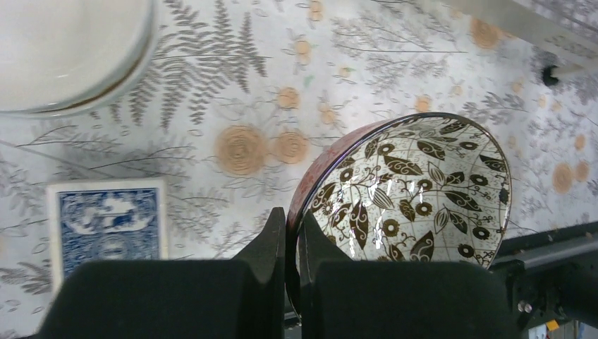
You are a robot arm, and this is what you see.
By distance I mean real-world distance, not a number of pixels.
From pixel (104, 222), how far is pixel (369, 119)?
21.9 cm
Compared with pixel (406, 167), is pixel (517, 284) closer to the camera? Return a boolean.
False
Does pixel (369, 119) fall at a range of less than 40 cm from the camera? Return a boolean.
True
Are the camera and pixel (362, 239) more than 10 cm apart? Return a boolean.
True
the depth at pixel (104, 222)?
18.9 cm
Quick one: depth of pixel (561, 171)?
37.9 cm
